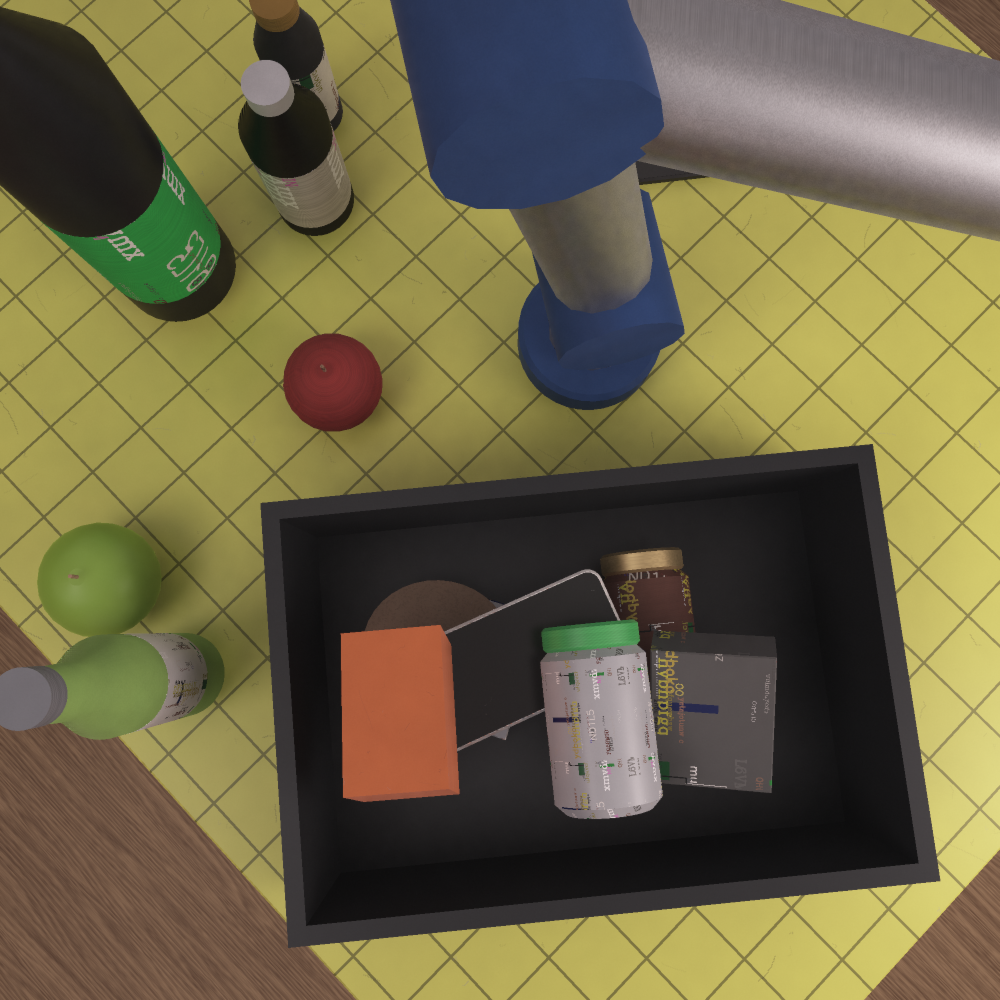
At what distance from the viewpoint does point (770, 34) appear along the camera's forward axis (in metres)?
0.307

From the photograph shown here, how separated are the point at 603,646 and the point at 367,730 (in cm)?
14.3

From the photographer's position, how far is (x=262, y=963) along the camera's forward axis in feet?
4.430

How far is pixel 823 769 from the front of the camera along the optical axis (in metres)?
0.661

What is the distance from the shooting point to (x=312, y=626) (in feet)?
2.087

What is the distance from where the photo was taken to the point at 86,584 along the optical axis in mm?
610

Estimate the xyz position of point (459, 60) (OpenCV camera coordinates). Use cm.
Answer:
(-1.2, -13.4, 28.2)

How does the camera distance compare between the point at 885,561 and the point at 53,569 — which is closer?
the point at 885,561

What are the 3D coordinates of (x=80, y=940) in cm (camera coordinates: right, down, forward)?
(-61.3, 64.4, 135.5)

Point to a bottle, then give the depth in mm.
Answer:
(294,150), 603 mm

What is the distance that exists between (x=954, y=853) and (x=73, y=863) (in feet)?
4.015

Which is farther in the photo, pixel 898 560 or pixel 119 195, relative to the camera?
pixel 898 560

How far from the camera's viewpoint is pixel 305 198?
0.657 meters

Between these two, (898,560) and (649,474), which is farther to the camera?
(898,560)

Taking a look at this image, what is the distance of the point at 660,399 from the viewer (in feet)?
2.300

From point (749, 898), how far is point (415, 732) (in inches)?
8.59

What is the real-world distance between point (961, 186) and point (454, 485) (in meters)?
0.322

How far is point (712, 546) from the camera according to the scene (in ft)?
2.240
